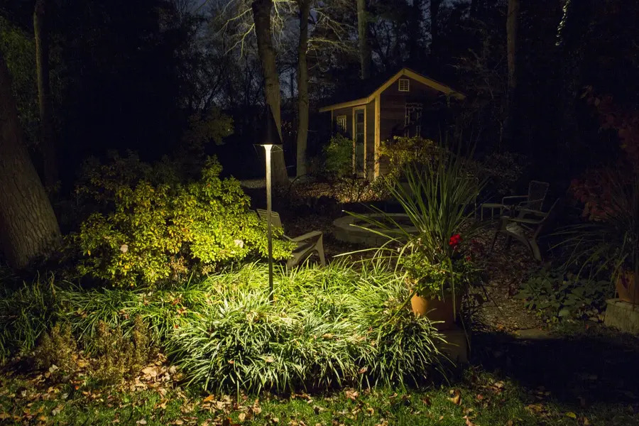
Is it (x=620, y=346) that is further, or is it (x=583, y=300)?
(x=583, y=300)

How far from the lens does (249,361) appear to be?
13.1ft

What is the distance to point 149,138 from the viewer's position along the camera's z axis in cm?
1127

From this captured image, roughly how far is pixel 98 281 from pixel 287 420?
293 centimetres

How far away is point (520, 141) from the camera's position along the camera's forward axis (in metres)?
13.8

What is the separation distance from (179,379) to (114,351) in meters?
0.57

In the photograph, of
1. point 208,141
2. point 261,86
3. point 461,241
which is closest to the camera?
point 461,241

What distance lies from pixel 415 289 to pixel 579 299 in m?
2.29

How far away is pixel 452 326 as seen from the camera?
433 cm

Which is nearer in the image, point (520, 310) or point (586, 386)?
point (586, 386)

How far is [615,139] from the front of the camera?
8.01m

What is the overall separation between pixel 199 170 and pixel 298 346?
12.7 feet

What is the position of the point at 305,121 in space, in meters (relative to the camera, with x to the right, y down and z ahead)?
(-0.50, -3.32, 18.95)

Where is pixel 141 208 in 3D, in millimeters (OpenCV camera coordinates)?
(-1800, -47, 5266)

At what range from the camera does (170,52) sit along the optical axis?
11.8 metres

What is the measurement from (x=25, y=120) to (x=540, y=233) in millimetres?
11294

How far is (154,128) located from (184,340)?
796cm

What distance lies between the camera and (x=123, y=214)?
5.26 m

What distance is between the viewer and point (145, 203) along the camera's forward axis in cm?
527

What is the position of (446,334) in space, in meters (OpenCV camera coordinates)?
(1.04, 0.99, 4.25)

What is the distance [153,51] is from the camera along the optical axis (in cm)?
1154

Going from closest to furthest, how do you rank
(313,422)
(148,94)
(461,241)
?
(313,422) → (461,241) → (148,94)

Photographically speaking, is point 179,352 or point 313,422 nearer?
point 313,422
